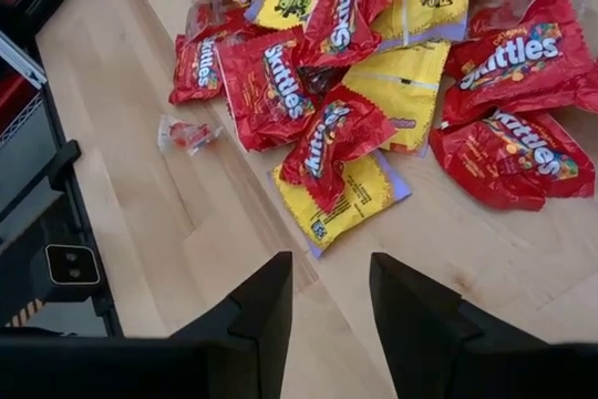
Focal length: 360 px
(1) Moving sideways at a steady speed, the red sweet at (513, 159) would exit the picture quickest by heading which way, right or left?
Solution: Right.
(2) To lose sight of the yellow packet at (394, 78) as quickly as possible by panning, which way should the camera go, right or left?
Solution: Left.
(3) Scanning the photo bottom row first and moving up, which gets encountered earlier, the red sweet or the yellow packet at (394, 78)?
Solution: The red sweet.
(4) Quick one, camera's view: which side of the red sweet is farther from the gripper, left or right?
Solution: Right.
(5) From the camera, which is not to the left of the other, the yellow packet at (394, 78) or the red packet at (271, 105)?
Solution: The yellow packet.
